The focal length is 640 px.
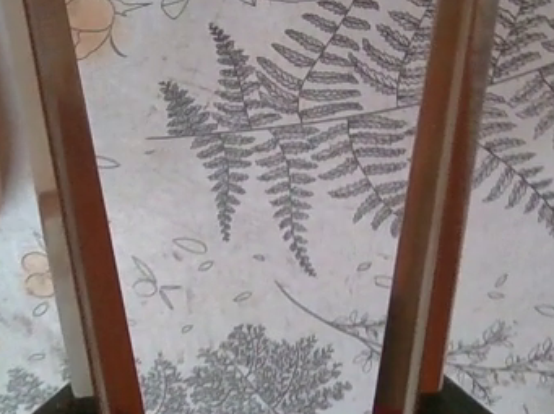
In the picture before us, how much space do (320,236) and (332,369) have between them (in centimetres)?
5.1

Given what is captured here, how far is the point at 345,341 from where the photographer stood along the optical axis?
0.661ft

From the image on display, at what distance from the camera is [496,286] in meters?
0.193

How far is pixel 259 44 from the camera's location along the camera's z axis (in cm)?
15.5

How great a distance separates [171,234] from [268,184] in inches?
1.26

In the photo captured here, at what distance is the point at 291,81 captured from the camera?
6.29 inches

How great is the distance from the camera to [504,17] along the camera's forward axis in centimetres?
15.4

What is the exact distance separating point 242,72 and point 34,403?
5.29 inches

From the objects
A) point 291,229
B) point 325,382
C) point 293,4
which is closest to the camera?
point 293,4

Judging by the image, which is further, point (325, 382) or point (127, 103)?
point (325, 382)

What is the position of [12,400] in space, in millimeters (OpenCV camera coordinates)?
(-89, 65, 209)

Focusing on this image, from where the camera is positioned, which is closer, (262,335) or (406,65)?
(406,65)

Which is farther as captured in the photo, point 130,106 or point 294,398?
point 294,398

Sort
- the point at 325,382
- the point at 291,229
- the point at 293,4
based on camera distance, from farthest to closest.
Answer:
the point at 325,382, the point at 291,229, the point at 293,4

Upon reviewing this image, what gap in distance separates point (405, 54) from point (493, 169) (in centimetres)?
4.2

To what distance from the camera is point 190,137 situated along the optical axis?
6.52 inches

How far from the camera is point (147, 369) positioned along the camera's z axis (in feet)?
0.669

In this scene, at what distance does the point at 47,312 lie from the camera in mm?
192

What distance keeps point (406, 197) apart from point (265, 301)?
0.056 m

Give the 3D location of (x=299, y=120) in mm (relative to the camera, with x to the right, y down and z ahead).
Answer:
(6, -22, 165)

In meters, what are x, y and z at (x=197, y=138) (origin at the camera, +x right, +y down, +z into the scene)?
(-0.021, -0.018, 0.166)

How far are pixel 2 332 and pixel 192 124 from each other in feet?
0.308

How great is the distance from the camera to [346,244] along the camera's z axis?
0.184 m
